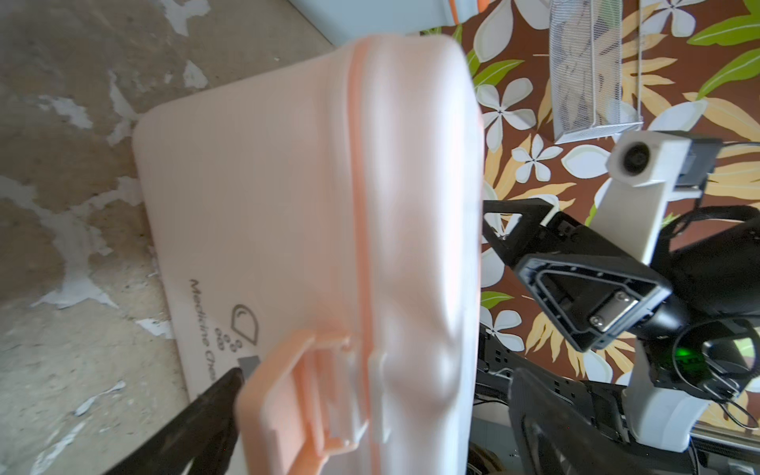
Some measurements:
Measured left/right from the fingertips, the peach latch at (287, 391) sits 25 mm left.
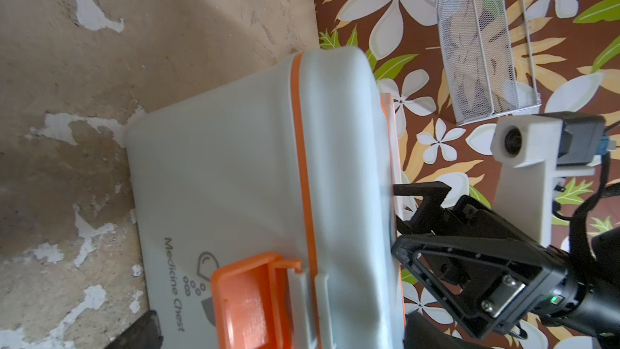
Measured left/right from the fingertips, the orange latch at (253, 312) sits 13 mm left.
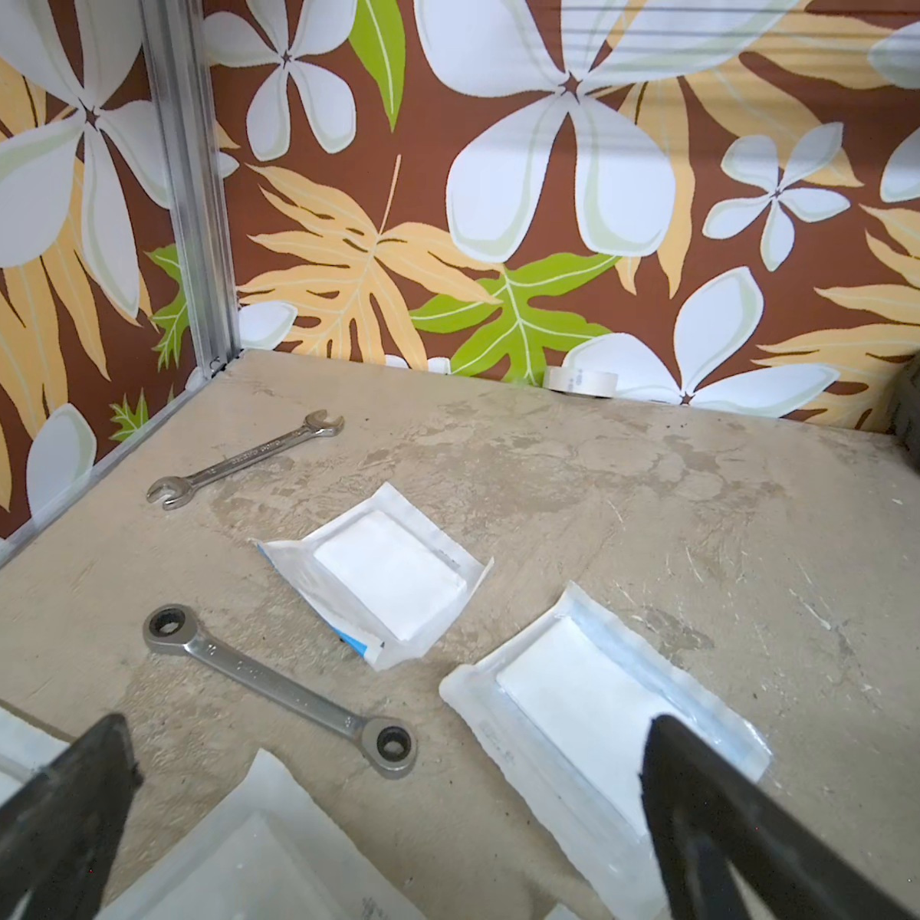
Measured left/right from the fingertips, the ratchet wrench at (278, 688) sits 48 mm left.
